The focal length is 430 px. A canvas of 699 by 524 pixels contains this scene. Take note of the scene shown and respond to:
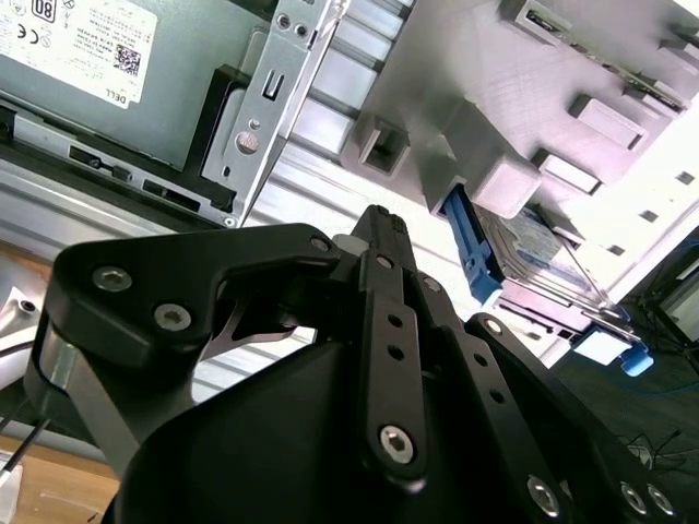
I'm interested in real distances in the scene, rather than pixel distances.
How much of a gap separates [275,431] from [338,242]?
0.080m

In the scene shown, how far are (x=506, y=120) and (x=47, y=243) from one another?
0.434 metres

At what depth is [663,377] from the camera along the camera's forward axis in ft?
5.211

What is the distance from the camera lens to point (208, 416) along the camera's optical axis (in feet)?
0.207

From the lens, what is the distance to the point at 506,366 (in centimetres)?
10.9

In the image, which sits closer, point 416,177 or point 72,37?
point 72,37

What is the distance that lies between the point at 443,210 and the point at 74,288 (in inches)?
11.64

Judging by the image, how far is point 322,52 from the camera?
311mm

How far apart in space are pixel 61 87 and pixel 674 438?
2377mm

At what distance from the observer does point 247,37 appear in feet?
0.565

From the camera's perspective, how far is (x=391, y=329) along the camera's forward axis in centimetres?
9.1

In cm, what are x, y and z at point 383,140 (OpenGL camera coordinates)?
(2.7, 9.3, -33.5)

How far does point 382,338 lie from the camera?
0.284 feet

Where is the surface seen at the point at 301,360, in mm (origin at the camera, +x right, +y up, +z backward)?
(-9, -19, -82)

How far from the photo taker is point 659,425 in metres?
1.767

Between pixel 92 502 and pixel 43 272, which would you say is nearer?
pixel 43 272

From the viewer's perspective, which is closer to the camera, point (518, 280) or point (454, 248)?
point (518, 280)

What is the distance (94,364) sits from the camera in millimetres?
72

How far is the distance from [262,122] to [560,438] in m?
0.150

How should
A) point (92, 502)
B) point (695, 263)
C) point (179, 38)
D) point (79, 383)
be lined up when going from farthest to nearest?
point (695, 263) > point (92, 502) > point (179, 38) > point (79, 383)

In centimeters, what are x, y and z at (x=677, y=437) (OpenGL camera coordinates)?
(139.5, -75.4, -181.1)

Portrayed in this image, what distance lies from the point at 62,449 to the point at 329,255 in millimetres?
912

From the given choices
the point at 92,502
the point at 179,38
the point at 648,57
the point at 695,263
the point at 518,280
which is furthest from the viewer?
the point at 695,263
